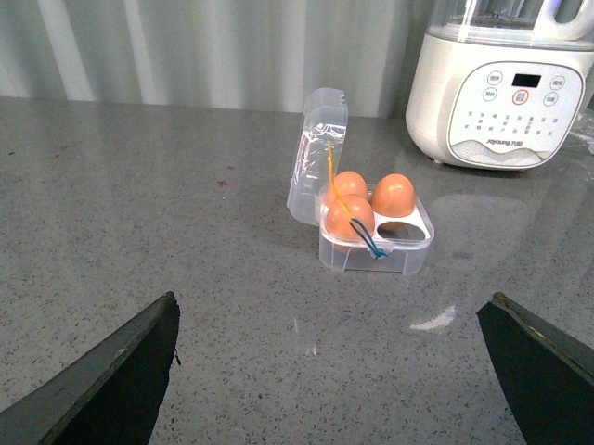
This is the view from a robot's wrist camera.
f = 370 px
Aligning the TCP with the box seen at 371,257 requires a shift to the right.
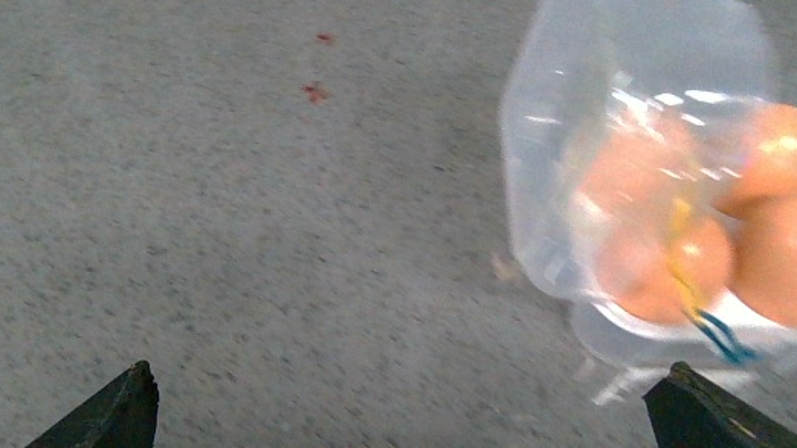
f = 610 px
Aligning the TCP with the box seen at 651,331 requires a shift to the right.
